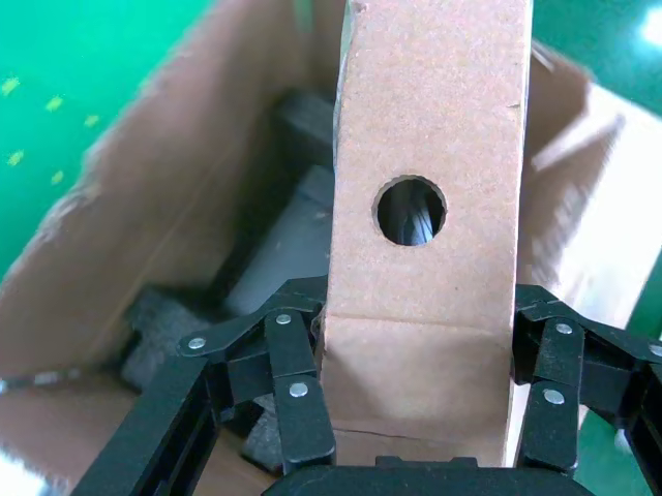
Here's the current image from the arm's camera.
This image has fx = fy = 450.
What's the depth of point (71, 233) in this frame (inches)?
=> I'd say 13.0 in.
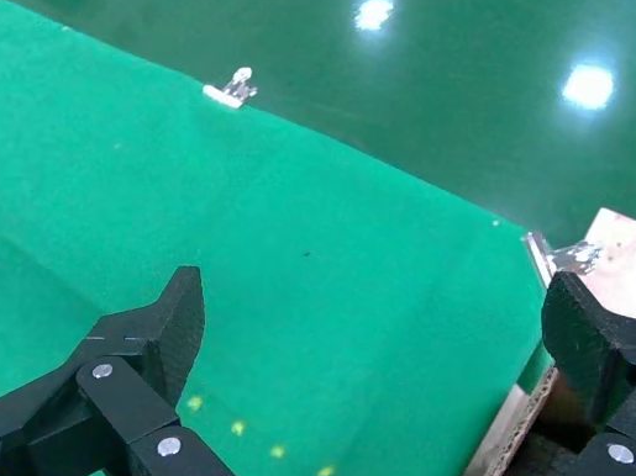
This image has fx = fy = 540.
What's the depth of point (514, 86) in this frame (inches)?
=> I'd say 26.0 in.
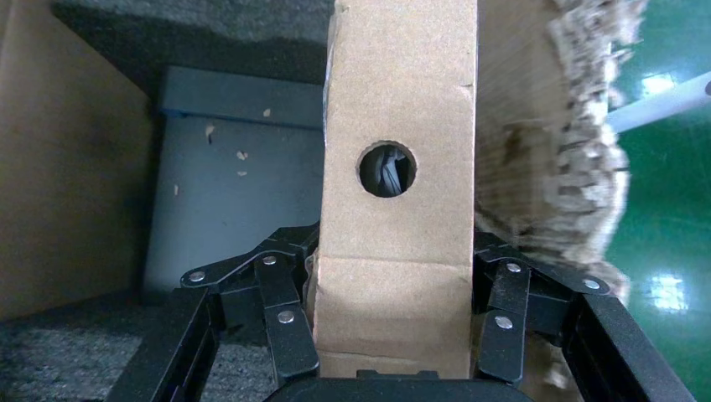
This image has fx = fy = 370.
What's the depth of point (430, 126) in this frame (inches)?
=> I'd say 4.6 in.
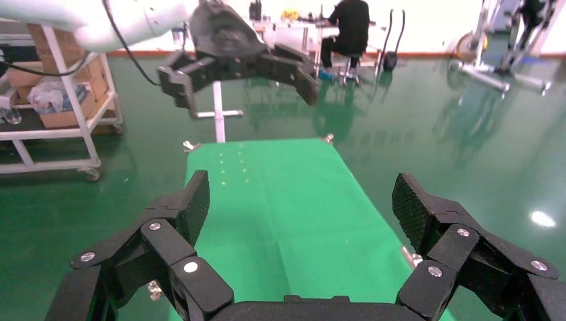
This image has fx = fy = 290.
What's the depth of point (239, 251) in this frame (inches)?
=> I'd say 32.2 in.
